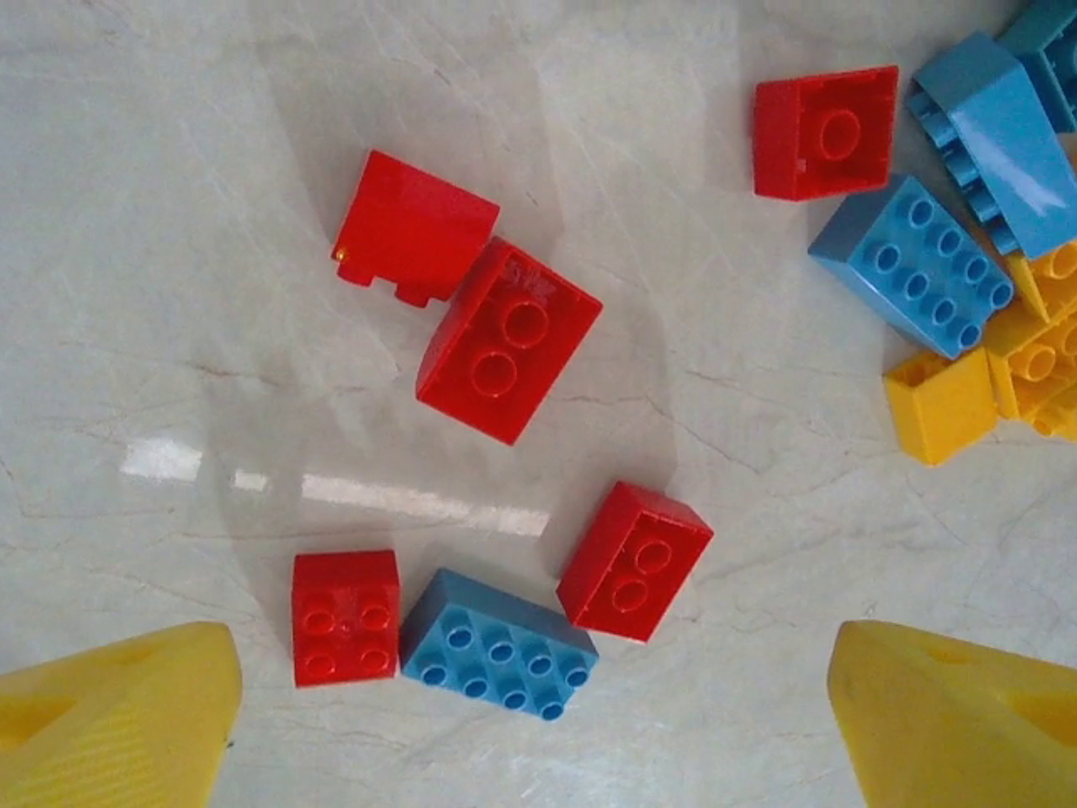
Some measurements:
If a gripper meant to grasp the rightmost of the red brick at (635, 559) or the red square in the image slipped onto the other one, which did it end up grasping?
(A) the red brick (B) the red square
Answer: (B)
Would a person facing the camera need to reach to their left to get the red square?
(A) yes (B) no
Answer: (B)
